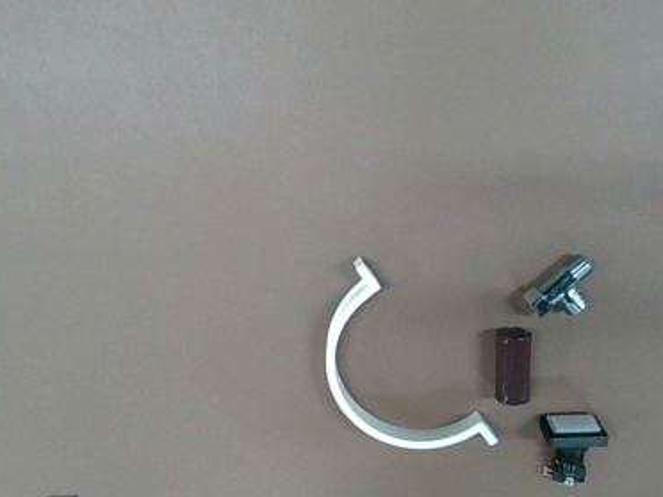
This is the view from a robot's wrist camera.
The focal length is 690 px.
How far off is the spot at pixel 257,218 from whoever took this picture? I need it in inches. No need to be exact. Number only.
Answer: 23
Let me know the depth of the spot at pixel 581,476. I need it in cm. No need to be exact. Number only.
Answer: 61
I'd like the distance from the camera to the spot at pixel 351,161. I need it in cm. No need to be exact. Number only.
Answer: 57
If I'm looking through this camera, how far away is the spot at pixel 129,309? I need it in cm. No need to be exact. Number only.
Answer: 60
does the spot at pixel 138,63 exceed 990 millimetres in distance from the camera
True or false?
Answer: false
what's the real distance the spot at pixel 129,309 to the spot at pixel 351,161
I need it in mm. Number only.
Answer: 230
